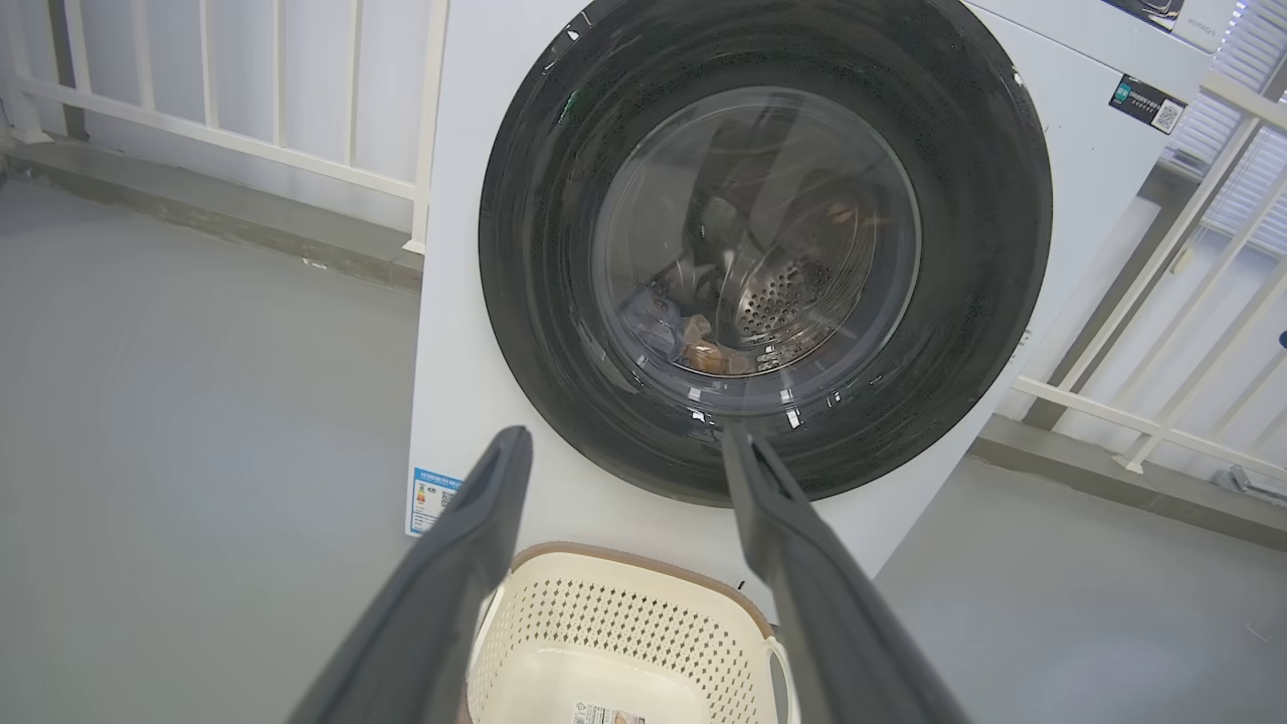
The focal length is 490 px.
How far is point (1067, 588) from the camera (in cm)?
90.4
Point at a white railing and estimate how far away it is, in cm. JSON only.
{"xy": [167, 122], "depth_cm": 102.1}
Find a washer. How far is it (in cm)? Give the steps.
Position in the image: (779, 199)
Edge pixels: (424, 265), (1055, 316)
Apparent size = √((1055 - 424)² + (316 - 265)²) = 633 px
Physical size ≈ 57.4 cm
Depth = focal length × physical size / apparent size = 490 × 57.4 / 633 = 44.4 cm
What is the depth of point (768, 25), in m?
0.331
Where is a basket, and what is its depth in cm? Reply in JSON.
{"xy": [623, 642], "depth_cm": 53.5}
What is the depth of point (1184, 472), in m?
1.309
